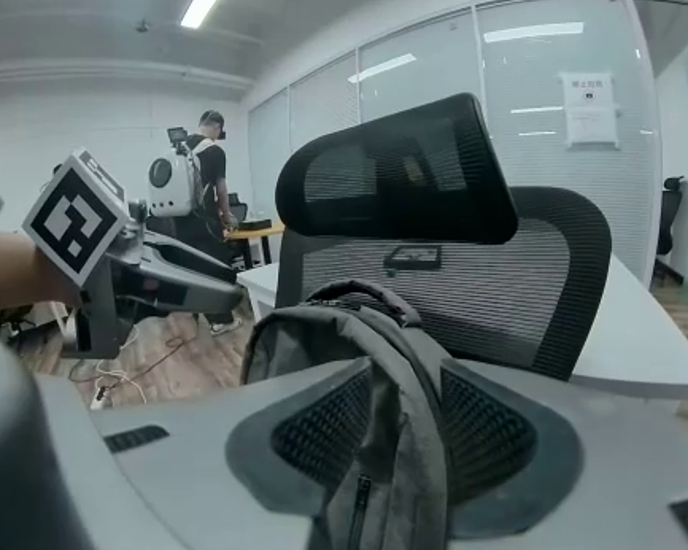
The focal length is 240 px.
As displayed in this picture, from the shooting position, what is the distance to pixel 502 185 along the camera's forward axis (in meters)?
0.153

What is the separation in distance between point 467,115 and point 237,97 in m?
4.409

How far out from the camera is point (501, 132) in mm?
1146

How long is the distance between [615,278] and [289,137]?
3.098m

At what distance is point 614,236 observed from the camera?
2.759ft

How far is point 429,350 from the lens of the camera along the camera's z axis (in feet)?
0.635

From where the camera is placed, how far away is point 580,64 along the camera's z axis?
24.86 inches

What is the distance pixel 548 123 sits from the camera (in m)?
0.918

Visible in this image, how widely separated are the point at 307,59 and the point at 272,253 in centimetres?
236.4

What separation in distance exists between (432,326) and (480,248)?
0.375 ft

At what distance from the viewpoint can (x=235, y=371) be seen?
1.477 m

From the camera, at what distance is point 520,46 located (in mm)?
842

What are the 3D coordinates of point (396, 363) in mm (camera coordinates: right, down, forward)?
(38, 69, 178)

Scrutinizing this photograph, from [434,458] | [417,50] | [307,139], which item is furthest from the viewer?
[307,139]

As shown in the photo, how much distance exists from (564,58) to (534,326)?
1.797 metres

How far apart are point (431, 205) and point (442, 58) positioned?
6.203 ft

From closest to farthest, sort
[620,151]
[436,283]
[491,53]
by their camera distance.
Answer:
1. [436,283]
2. [620,151]
3. [491,53]

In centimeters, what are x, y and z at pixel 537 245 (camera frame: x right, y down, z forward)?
(20.3, -2.8, 19.8)

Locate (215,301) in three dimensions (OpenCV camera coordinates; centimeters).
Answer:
(-11.9, 2.5, 22.0)

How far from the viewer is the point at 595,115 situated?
0.701 metres

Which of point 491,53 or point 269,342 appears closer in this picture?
point 269,342

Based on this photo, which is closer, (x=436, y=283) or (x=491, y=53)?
(x=436, y=283)

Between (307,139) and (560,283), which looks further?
(307,139)
